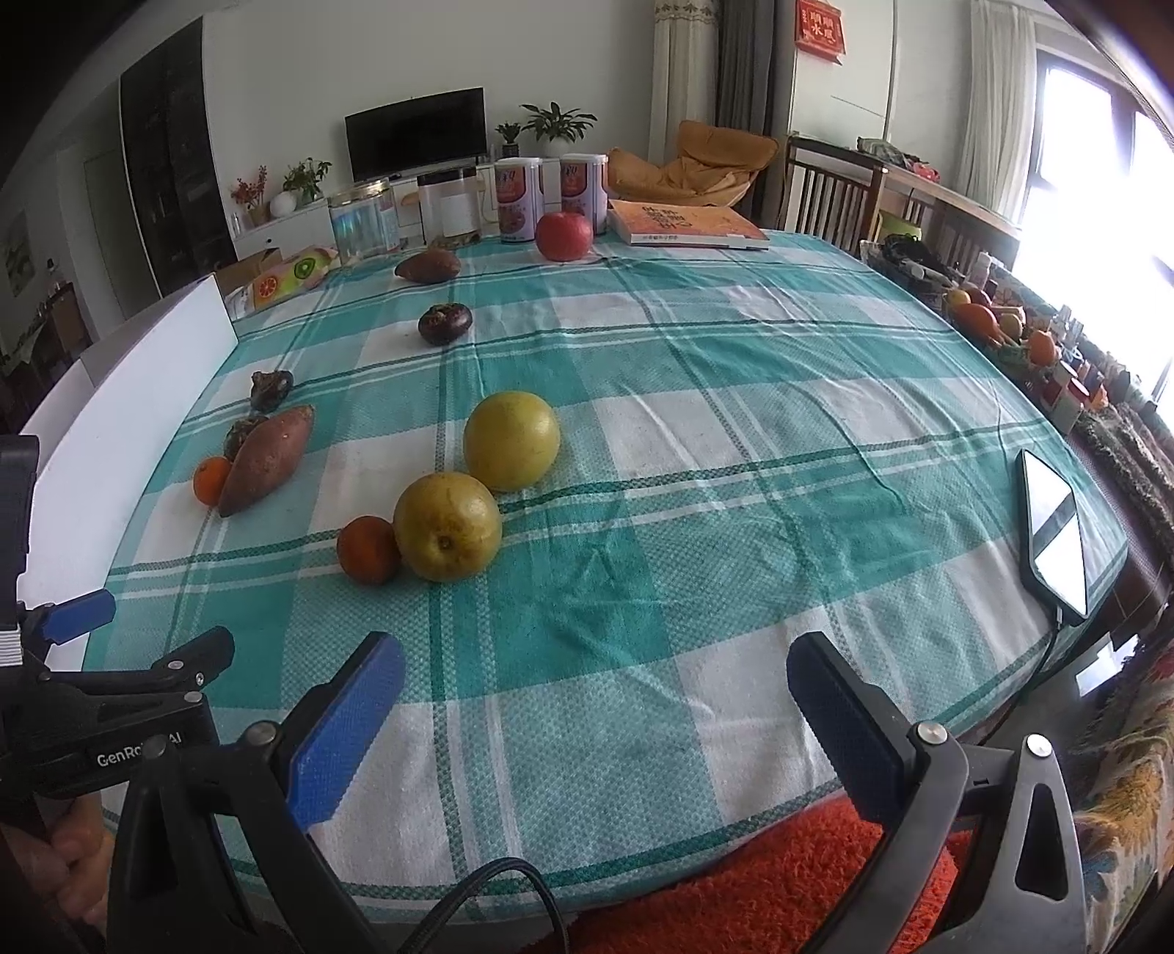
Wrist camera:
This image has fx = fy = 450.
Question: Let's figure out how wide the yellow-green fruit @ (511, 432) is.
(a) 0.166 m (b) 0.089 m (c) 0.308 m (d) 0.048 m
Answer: d

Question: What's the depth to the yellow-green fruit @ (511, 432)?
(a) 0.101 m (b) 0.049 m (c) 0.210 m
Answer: c

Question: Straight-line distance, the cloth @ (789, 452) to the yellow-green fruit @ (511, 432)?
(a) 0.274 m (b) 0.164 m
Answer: b

